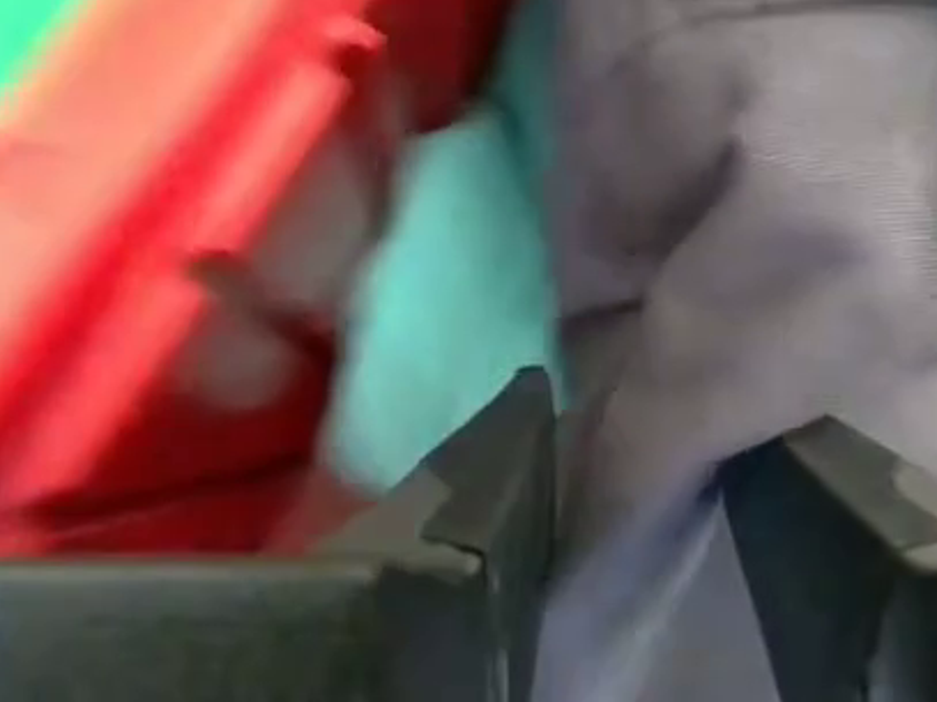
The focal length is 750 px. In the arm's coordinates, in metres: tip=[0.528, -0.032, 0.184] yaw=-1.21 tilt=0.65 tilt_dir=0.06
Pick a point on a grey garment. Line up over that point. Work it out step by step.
Grey garment: at (654, 383)
Going straight down, the gripper lands at: (631, 420)
Offset right in the picture: about -0.003 m
Offset up in the picture: about 0.002 m
Picture right, in the arm's axes = (cos(yaw), sin(yaw)) = (cos(-1.21), sin(-1.21)) = (0.353, -0.936)
Picture up, in the arm's axes = (-sin(yaw), cos(yaw)) = (0.936, 0.353)
Move = offset right * picture right + offset up * picture up = -0.003 * (0.353, -0.936) + 0.002 * (0.936, 0.353) = (0.001, 0.004) m
Goal = tip + move = (0.528, -0.032) + (0.001, 0.004) = (0.529, -0.028) m
Distance to move = sqrt(0.001^2 + 0.004^2) = 0.004 m
Lined up before moving (within 0.02 m)? 0.004 < 0.02, so yes
